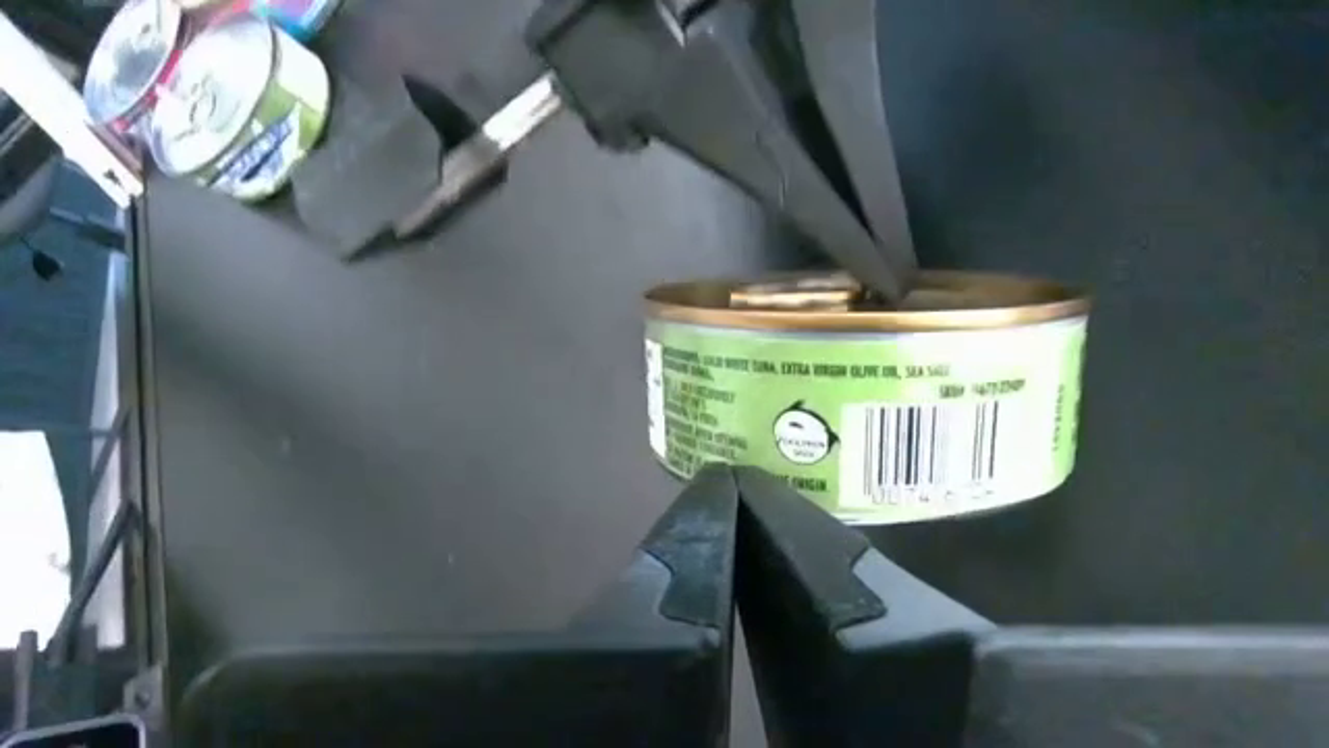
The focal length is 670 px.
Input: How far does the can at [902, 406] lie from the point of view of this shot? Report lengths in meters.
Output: about 0.117 m
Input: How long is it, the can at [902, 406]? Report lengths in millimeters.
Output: about 85 mm
